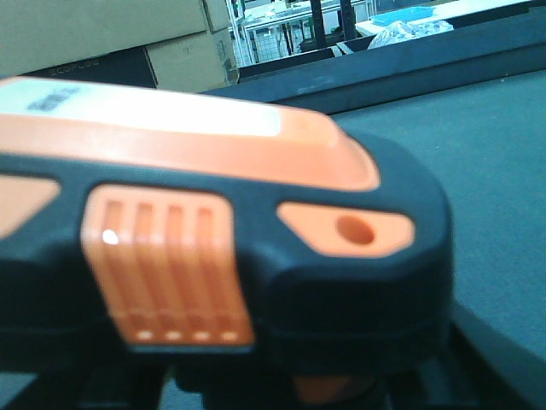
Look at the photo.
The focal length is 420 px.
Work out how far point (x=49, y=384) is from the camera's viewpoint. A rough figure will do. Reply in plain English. The camera is separated from point (x=49, y=384) by 78 millimeters.
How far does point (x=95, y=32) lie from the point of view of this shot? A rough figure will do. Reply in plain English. Seen from the camera, point (x=95, y=32) lies at a depth of 673 millimeters.
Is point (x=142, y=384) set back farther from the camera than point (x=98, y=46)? no
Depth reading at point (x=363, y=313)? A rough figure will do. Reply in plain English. From the viewpoint of this photo, point (x=363, y=313) is 58 millimeters away.
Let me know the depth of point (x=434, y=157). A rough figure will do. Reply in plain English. Point (x=434, y=157) sits 470 millimeters from the camera.
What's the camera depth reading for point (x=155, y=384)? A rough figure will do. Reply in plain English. In camera coordinates, point (x=155, y=384) has a depth of 90 millimeters.
